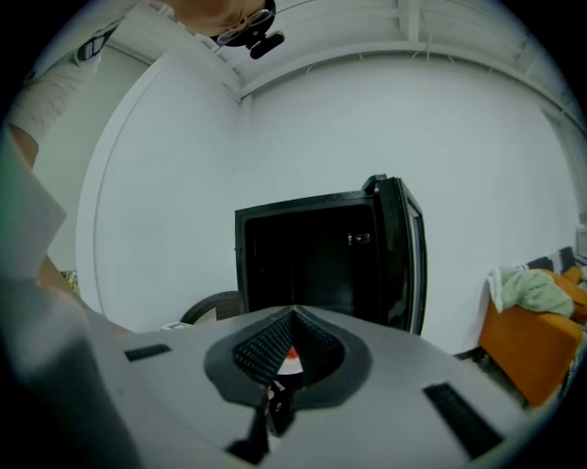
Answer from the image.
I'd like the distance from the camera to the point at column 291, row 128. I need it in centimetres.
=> 103.2 centimetres
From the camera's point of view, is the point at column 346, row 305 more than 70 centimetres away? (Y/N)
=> N
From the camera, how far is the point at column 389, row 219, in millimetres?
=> 222 millimetres
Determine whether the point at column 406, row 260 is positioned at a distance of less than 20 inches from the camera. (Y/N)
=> Y
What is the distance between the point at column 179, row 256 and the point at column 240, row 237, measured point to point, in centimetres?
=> 67.9 centimetres
